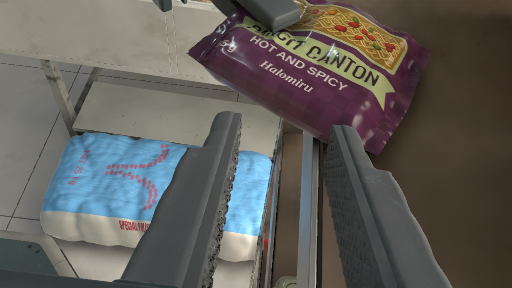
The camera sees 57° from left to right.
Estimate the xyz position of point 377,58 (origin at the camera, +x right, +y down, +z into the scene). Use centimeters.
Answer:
(7.5, -5.3, 28.9)

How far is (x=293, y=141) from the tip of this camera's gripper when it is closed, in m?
0.472

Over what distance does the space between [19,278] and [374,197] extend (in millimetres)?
98

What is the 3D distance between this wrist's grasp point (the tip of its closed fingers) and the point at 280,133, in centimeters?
42.4

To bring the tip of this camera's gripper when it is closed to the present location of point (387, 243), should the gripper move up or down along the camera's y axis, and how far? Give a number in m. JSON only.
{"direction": "down", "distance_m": 0.025}

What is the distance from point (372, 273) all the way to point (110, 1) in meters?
0.927

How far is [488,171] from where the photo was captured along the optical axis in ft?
0.911

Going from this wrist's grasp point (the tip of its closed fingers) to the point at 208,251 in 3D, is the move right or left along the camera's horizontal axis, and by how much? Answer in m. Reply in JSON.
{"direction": "left", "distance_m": 0.023}

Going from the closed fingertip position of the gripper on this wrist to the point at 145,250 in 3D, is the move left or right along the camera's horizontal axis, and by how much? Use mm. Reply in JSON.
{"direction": "left", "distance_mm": 37}

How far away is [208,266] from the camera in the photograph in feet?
0.354

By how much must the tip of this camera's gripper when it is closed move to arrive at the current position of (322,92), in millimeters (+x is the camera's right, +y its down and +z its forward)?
(26, -29, 58)

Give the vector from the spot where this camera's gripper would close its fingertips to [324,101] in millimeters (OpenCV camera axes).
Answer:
(26, -24, 55)

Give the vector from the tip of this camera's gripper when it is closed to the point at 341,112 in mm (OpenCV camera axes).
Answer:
(35, -17, 52)

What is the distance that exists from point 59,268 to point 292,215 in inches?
26.38

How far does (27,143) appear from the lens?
153.2 cm

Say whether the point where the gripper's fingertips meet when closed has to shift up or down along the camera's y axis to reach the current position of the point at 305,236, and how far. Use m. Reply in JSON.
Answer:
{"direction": "down", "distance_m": 0.052}

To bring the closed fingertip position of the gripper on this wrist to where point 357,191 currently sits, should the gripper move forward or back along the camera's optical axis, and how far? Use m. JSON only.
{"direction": "back", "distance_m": 0.063}

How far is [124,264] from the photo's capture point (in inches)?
51.81

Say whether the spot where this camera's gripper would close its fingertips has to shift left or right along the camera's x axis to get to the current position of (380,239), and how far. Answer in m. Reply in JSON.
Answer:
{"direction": "right", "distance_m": 0.020}

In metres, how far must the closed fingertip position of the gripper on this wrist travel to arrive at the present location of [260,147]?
1.257
